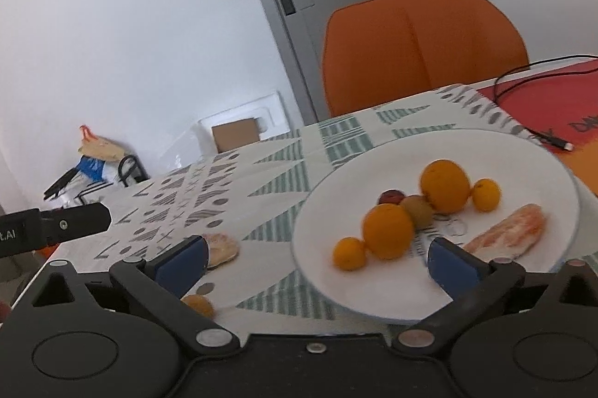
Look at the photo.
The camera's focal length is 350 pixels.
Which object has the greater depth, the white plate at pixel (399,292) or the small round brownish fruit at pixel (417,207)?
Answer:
The small round brownish fruit.
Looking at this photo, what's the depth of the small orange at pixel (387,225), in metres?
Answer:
0.225 m.
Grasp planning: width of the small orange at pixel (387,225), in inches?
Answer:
1.4 in.
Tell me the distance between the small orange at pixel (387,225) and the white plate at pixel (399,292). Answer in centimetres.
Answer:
4.6 cm.
